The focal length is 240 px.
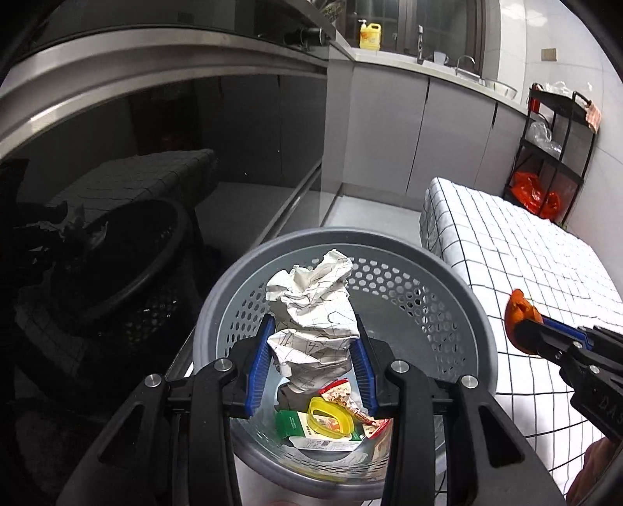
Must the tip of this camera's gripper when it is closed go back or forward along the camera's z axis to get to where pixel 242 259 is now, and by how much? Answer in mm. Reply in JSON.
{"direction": "forward", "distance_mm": 95}

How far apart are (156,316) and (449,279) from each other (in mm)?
307

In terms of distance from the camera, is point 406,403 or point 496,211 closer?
point 406,403

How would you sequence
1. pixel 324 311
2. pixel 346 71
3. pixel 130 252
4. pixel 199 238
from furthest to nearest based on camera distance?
pixel 346 71 > pixel 199 238 > pixel 130 252 > pixel 324 311

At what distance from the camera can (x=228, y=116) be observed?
219 mm

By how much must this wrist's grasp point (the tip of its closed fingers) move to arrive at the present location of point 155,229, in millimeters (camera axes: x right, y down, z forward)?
(-139, -62, 47)

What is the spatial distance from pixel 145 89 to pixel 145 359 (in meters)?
0.24

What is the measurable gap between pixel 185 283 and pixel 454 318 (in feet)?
0.97

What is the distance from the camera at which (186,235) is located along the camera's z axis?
221 mm

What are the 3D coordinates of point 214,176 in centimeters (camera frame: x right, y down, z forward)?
(-10.7, -9.1, 23.6)

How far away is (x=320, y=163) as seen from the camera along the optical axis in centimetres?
67.1

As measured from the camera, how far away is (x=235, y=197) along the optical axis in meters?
0.29

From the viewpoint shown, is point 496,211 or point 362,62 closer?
point 496,211

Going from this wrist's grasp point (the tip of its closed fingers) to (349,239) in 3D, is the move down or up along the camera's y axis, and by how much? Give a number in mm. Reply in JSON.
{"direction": "up", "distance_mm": 59}

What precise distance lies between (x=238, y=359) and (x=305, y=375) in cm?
3.7

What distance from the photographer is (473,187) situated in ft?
3.26

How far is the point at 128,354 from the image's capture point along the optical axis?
0.16 m

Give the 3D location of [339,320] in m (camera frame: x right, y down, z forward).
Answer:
(0.012, 0.026, 0.100)

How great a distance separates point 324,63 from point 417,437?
2.209 ft

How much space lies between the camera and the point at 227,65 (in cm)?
17.7

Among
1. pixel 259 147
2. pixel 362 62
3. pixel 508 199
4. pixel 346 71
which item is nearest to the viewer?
pixel 259 147

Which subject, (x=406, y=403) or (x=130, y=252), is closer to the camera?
(x=406, y=403)

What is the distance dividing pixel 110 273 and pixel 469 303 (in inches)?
12.76

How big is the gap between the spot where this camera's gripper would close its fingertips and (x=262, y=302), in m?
0.14

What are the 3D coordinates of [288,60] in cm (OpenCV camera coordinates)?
(-4.0, -33.0, 29.2)

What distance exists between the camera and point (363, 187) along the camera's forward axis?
1.21 m

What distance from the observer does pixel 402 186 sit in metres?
1.13
